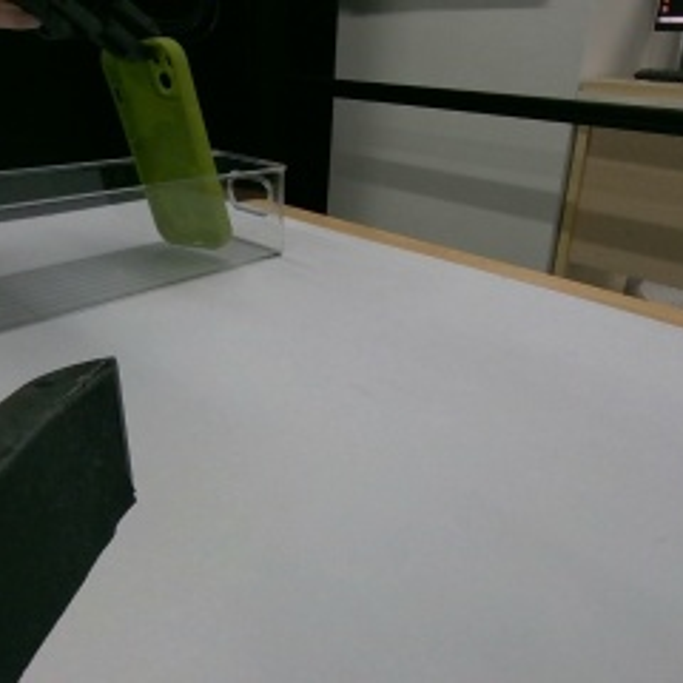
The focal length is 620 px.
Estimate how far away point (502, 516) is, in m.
0.237
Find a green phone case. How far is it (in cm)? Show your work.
Position in the image: (152, 86)
Endpoints: (145, 64), (200, 247)
Size in the image = √((200 − 145)² + (247 − 64)²) = 191 px
Physical size ≈ 13.3 cm
Depth = focal length × physical size ÷ size in the image = 620 × 13.3 ÷ 191 = 43.2 cm
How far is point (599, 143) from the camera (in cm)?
141.1
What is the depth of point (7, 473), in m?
0.065
